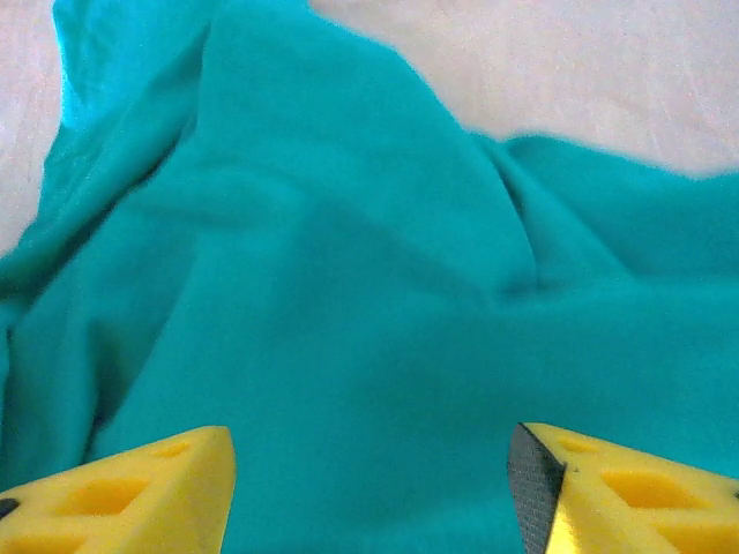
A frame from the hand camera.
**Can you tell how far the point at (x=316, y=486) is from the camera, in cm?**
12.4

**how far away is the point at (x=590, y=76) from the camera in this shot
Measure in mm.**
154

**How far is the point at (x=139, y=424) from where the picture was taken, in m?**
0.133

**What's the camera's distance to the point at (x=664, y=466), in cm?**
7.1

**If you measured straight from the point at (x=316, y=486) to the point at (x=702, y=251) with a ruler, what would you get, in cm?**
12.7

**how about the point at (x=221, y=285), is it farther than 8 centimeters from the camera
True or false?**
True

